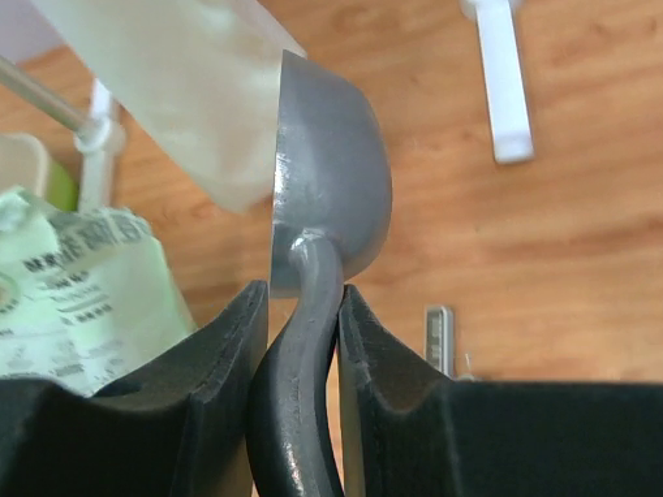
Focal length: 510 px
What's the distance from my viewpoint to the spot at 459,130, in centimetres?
45
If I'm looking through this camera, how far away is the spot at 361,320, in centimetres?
11
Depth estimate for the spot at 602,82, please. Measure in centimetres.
41
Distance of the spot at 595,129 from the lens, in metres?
0.40
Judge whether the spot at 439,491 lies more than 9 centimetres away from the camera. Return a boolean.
False
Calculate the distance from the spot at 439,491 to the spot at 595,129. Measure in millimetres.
428
